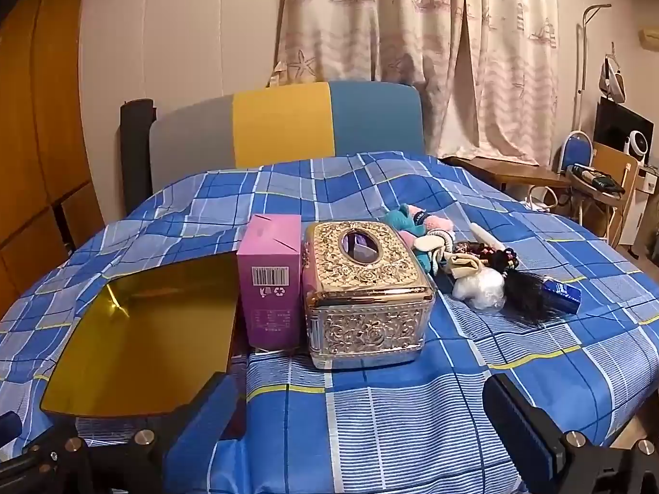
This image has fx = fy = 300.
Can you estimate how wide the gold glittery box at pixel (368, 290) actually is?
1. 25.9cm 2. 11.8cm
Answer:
2.
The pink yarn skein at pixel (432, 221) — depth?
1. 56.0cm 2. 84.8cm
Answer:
1.
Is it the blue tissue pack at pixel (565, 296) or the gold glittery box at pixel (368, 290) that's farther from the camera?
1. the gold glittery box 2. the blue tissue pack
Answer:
2.
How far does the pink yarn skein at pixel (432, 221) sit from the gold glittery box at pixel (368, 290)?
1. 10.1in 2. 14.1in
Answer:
2.
